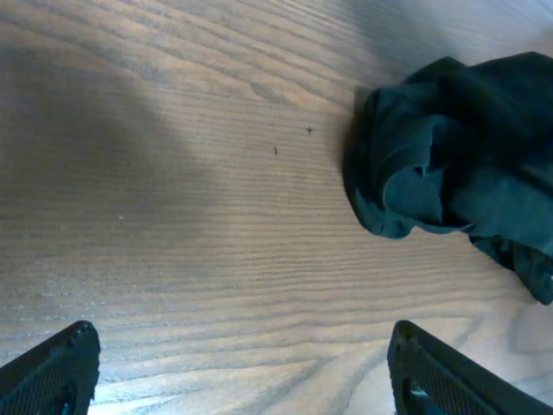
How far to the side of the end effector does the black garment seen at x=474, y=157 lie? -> 0.166 m right
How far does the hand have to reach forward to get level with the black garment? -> 0.180 m
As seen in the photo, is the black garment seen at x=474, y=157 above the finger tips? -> yes
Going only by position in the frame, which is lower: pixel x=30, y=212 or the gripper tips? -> the gripper tips
